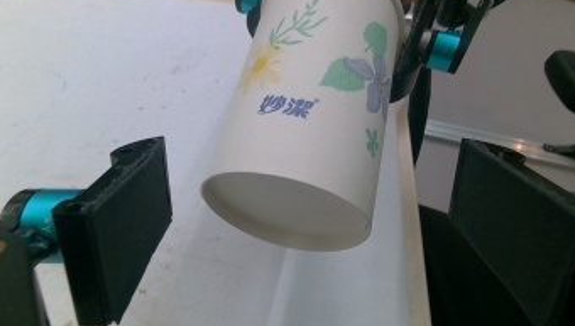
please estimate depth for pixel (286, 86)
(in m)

Close to 0.109 meters.

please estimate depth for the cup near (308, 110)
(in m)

Close to 0.105 meters.

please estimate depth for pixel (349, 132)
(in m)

Close to 0.106 meters.

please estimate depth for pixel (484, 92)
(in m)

Close to 1.389 meters.

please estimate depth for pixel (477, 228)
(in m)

Close to 0.092 meters.

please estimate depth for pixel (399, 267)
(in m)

Close to 0.234 meters.

